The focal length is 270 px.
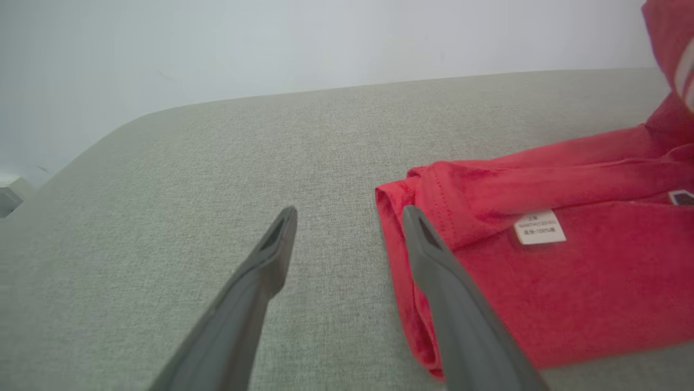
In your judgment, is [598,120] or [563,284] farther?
[598,120]

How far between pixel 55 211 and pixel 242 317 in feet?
1.004

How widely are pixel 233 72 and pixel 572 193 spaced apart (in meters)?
0.628

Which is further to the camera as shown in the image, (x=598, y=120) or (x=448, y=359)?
(x=598, y=120)

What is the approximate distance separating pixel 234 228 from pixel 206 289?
0.151 feet

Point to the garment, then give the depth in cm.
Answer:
[570,271], 13.9 cm

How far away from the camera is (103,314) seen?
156mm

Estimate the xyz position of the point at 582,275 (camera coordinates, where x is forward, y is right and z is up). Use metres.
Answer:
(0.137, 0.126, -0.036)

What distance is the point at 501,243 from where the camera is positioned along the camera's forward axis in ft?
0.508

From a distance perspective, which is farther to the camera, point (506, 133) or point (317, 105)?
point (317, 105)

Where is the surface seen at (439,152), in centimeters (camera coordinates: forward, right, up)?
(23.2, 8.1, 4.9)

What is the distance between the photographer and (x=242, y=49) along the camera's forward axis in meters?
0.540

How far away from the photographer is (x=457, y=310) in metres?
0.068

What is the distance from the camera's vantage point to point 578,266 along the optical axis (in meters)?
0.140

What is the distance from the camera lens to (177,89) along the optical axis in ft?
1.910

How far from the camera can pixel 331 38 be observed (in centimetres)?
53.3

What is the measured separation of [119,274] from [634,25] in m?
0.933

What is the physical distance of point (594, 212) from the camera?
0.156 meters
